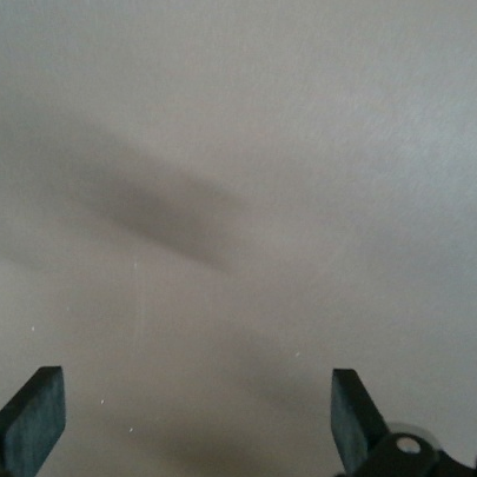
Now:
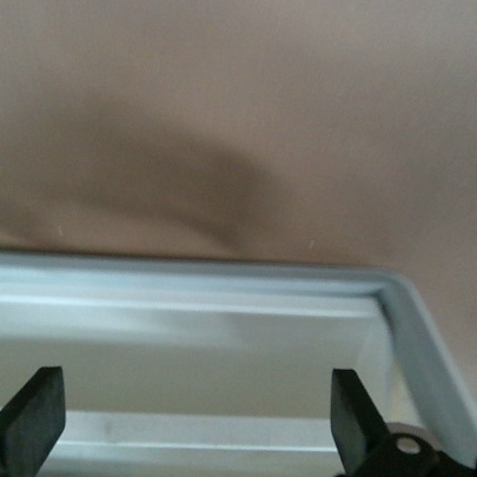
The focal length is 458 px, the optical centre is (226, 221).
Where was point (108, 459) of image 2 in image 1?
out of view
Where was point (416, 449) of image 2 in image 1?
on the gripper
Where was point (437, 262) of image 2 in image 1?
out of view
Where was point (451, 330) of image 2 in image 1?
out of view
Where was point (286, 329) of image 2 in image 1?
out of view
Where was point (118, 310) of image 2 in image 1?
out of view
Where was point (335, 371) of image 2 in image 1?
on the gripper
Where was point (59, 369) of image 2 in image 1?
on the gripper
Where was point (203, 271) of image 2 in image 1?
out of view
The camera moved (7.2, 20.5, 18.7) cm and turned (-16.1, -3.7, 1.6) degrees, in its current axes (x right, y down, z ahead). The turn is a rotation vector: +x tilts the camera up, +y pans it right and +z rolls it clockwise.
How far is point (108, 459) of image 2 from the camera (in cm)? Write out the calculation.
In image 1: out of view, so can't triangulate
Depth ≈ 16.9 cm
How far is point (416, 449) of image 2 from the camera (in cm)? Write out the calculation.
In image 1: it moves with the camera, so can't triangulate
Depth ≈ 10.4 cm
